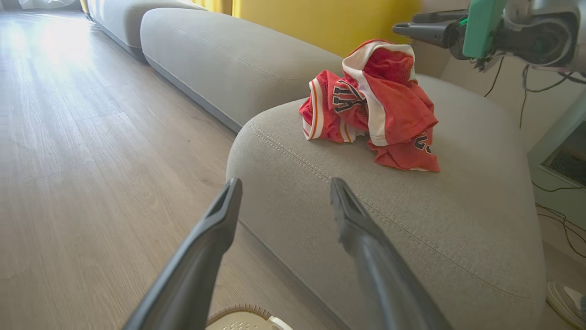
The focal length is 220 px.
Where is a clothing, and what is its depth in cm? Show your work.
Location: (373, 102)
Edges: (309, 89), (433, 112)
Span in the image = sqrt((433 - 309)^2 + (112 - 89)^2) = 126 px
True span: about 19.0 cm
Distance = focal length * true span / span in the image = 220 * 19.0 / 126 = 33.2 cm
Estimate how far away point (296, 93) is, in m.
0.73
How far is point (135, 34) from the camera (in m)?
1.28
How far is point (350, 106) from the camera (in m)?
0.36
